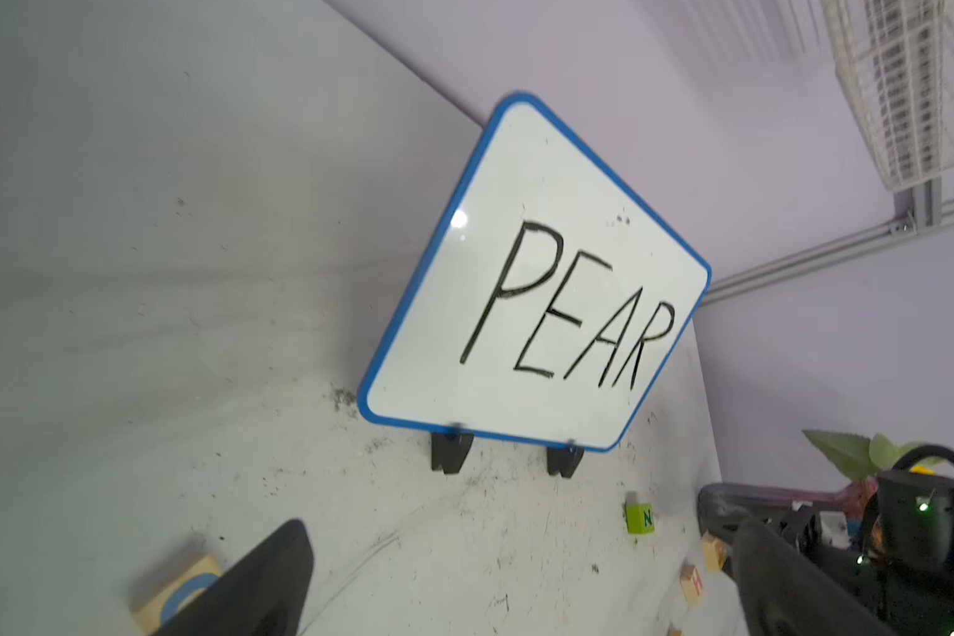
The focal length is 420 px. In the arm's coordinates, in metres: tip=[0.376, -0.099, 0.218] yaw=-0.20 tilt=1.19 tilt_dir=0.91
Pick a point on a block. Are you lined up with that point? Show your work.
Block: at (202, 573)
Going straight down, the gripper lands at: (234, 553)
Offset right in the image: about -0.015 m
Offset up in the image: about -0.008 m
Image right, in the arm's axes = (cos(yaw), sin(yaw)) = (cos(-0.20), sin(-0.20)) = (0.980, -0.199)
Image up, in the arm's axes = (-sin(yaw), cos(yaw)) = (0.199, 0.980)
Move = offset right * image right + offset up * image up = -0.015 * (0.980, -0.199) + (-0.008) * (0.199, 0.980) = (-0.016, -0.005) m
Target = tip + move = (0.376, -0.099) + (-0.016, -0.005) = (0.360, -0.104) m
Distance to move = sqrt((-0.016)^2 + (-0.005)^2) = 0.017 m
Lined up (within 0.02 m)? 0.017 < 0.02, so yes
